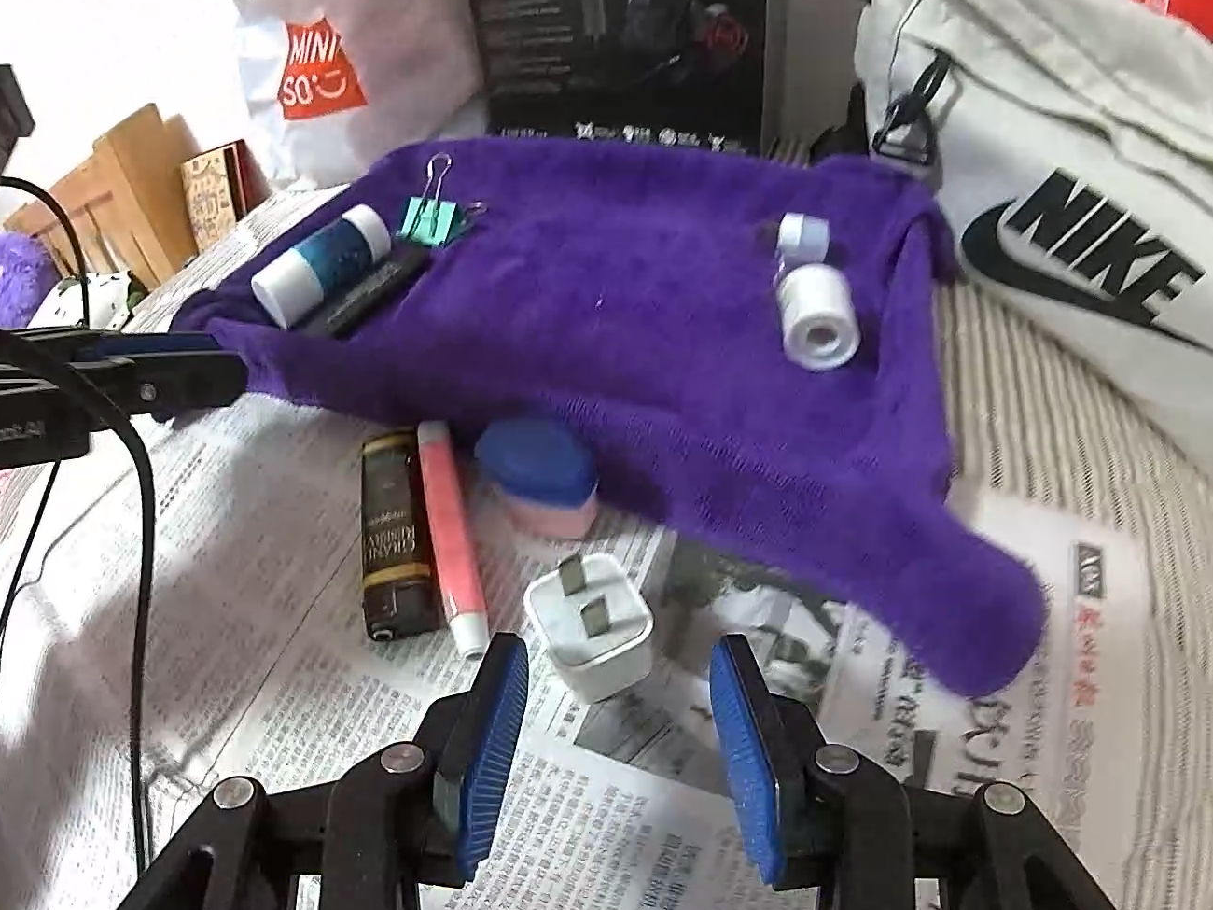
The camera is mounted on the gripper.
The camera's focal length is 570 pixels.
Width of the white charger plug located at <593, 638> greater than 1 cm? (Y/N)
Y
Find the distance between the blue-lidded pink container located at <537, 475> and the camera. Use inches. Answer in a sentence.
Seen from the camera, the blue-lidded pink container located at <537, 475> lies at a depth of 6.1 in.
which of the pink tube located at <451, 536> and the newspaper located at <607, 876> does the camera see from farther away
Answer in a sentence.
Of the pink tube located at <451, 536> and the newspaper located at <607, 876>, the more remote from the camera is the pink tube.
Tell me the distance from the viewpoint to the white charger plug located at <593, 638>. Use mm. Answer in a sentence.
The camera sees the white charger plug located at <593, 638> at a depth of 131 mm.
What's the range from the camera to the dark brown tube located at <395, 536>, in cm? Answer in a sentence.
The depth of the dark brown tube located at <395, 536> is 17.1 cm.
